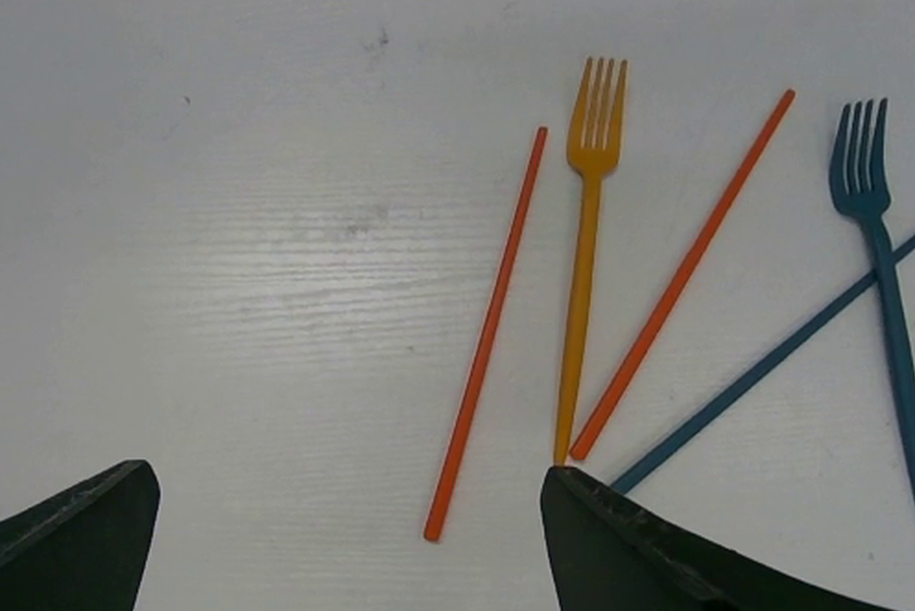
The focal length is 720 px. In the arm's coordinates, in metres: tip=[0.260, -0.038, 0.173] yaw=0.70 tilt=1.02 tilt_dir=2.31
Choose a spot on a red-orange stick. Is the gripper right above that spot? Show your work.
Red-orange stick: at (438, 515)
Spot straight below the gripper: (385, 489)
Error right in the image ≈ 0.022 m
Error up in the image ≈ -0.011 m
Image right, in the arm's axes = (cos(yaw), sin(yaw)) = (cos(0.70), sin(0.70)) = (0.765, 0.644)
Image up, in the arm's axes = (-sin(yaw), cos(yaw)) = (-0.644, 0.765)
Move = error right × image right + error up × image up = 0.022 × (0.765, 0.644) + (-0.011) × (-0.644, 0.765) = (0.024, 0.006) m
Target = tip + move = (0.260, -0.038) + (0.024, 0.006) = (0.284, -0.032) m
Length of the move = √(0.024² + 0.006²) = 0.025 m
Lined up (within 0.02 m)? 0.025 ≥ 0.02, so no
